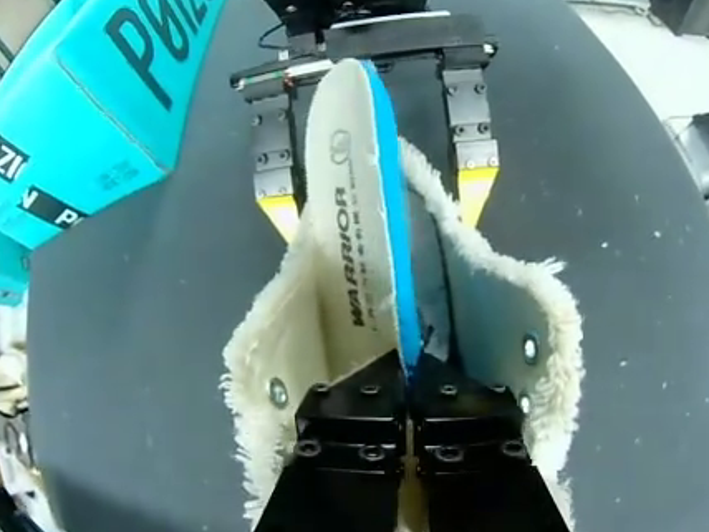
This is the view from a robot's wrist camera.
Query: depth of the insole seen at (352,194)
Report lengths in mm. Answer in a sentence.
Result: It's roughly 111 mm from the lens.
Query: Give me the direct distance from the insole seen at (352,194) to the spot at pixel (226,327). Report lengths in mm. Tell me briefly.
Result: Just about 141 mm.
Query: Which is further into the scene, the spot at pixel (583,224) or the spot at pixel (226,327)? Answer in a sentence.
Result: The spot at pixel (226,327) is the more distant one.
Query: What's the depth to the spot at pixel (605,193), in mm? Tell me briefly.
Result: Maybe 174 mm.
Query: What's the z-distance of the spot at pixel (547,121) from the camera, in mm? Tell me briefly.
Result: Estimated at 198 mm.
